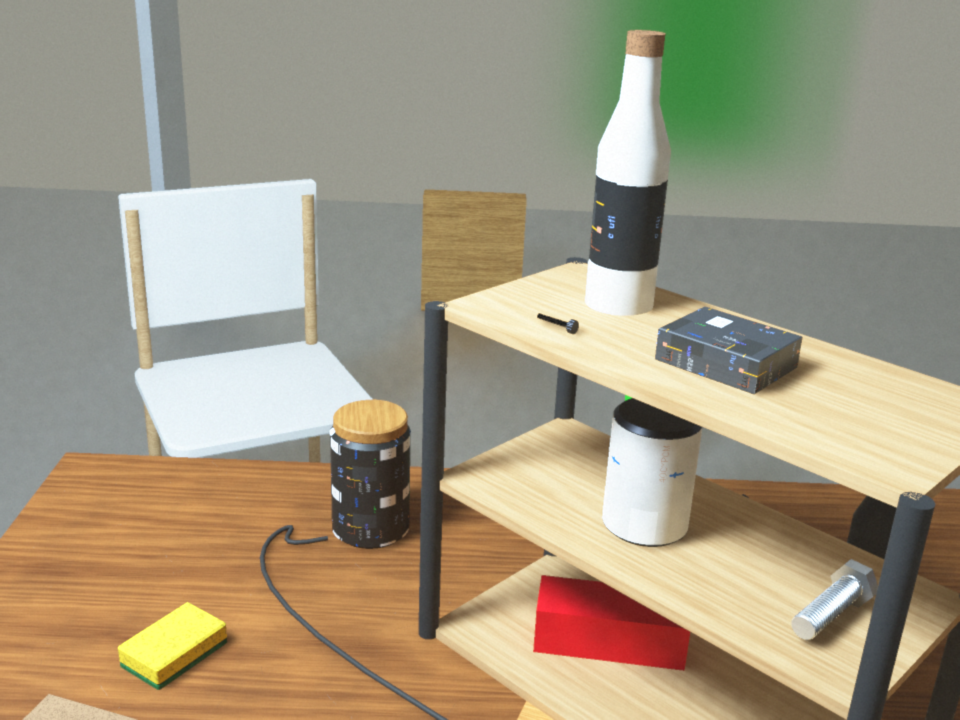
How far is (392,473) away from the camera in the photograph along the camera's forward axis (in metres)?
1.15

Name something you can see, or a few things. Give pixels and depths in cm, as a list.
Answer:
- sponge (172, 645): 98.6 cm
- block (604, 626): 99.5 cm

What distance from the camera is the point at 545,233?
491.7 centimetres

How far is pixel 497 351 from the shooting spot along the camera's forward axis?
3.64 m

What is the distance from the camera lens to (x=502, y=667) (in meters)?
1.00

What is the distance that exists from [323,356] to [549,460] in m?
1.48

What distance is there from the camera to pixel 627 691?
3.195 feet

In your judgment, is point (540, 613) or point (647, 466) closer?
point (647, 466)

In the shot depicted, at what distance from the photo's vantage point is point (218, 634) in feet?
3.33

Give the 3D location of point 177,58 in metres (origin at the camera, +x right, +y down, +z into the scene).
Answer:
(-1.102, -1.099, 3.831)

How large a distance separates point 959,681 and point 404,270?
363.2cm

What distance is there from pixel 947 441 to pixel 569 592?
42.3 centimetres

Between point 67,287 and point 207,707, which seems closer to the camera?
point 207,707

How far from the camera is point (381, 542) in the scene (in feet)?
3.87

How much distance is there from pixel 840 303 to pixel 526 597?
3449 mm

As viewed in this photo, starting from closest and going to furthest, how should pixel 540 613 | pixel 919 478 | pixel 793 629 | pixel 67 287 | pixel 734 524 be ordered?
1. pixel 919 478
2. pixel 793 629
3. pixel 734 524
4. pixel 540 613
5. pixel 67 287

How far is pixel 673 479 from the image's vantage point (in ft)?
2.82

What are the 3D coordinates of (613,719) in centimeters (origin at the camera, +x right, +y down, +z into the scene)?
(11.9, 32.1, 94.0)
